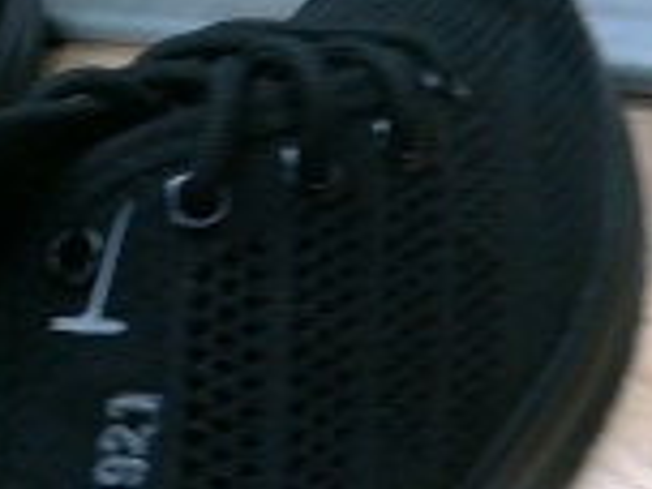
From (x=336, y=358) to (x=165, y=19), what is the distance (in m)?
0.232

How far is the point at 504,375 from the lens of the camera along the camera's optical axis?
0.160m

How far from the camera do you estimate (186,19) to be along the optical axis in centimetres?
34.5

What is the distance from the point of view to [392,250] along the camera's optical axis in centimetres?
15.7

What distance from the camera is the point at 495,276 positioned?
165mm

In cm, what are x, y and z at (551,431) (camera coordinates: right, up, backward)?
(4.1, -3.4, -16.9)

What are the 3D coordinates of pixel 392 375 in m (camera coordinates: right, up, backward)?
(0.011, -0.021, -0.151)

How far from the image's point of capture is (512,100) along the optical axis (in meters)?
0.185

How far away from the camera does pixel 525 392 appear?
6.36 inches

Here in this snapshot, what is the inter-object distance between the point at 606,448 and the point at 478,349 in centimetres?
4.4

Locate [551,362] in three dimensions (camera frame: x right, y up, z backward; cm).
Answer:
(4.0, -2.1, -16.6)

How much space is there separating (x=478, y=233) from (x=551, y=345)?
2.4cm

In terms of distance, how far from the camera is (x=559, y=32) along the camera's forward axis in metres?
0.201

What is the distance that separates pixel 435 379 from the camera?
154mm

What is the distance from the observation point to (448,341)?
0.514 feet
